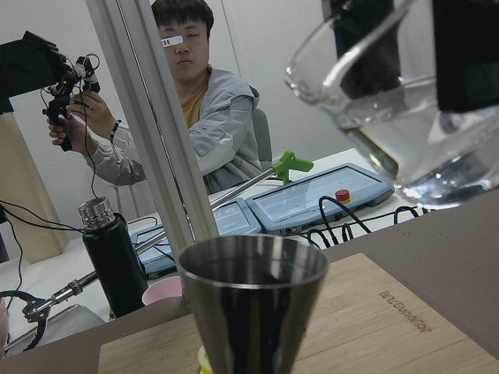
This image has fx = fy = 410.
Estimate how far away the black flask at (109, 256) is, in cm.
63.9
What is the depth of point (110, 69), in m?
0.437
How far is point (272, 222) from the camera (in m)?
0.866
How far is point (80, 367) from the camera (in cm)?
46.9
